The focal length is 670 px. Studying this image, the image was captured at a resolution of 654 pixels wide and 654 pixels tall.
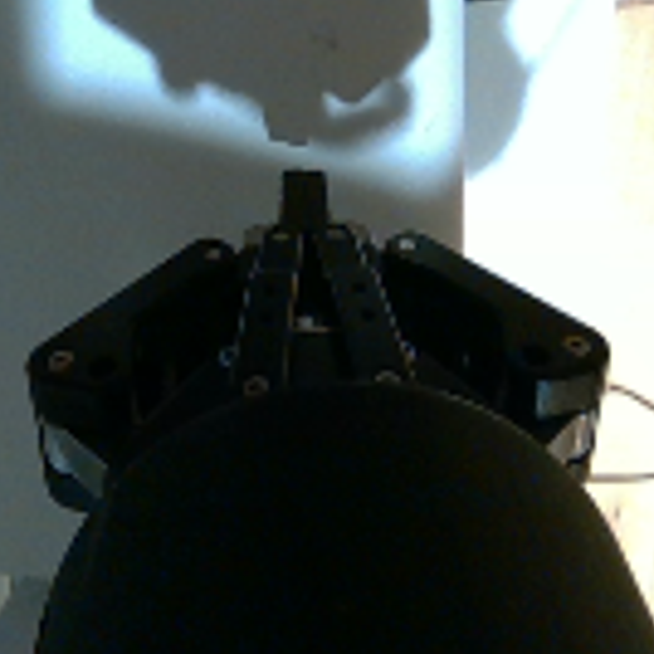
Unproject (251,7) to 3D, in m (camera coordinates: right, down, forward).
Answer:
(-0.026, -0.081, 0.219)

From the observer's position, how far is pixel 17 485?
229 mm

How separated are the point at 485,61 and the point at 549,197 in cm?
11.2

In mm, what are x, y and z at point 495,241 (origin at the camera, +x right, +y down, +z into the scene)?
(148, -58, 602)

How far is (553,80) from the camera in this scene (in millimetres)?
541

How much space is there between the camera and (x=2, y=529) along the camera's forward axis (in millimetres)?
230

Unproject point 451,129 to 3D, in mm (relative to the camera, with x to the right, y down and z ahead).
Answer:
(42, -50, 224)

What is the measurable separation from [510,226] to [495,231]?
0.013 meters

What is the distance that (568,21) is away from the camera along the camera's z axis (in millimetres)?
522

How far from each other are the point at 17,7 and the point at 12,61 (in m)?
0.014

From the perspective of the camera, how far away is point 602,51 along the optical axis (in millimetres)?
533

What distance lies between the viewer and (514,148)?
0.565m

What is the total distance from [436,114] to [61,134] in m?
0.129

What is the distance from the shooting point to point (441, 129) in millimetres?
224

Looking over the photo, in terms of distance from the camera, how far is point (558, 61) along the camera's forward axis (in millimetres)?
535

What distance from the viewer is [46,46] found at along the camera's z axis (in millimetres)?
219

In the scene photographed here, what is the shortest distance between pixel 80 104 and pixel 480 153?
0.412 meters

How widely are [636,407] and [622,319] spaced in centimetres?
10.0
